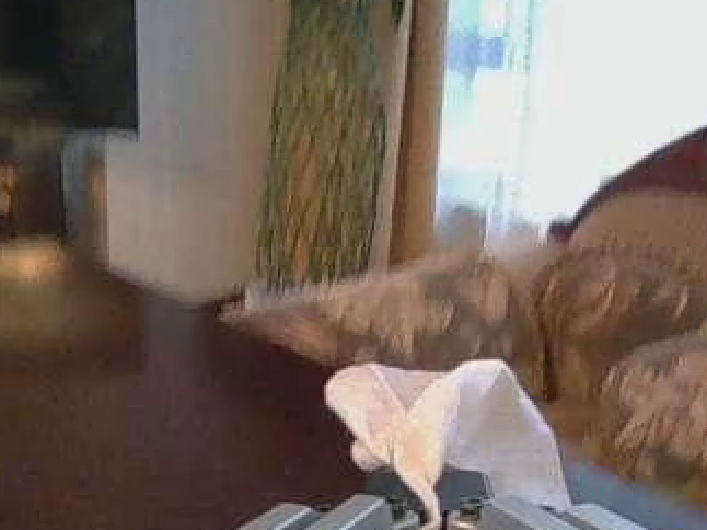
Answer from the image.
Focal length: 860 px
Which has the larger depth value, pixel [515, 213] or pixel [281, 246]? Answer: Pixel [515, 213] is more distant.
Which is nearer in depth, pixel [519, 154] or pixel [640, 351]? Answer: Should be pixel [640, 351].
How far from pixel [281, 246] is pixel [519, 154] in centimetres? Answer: roughly 86 cm
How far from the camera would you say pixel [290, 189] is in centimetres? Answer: Its depth is about 207 cm.
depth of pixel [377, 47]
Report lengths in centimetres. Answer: Maybe 210 cm.
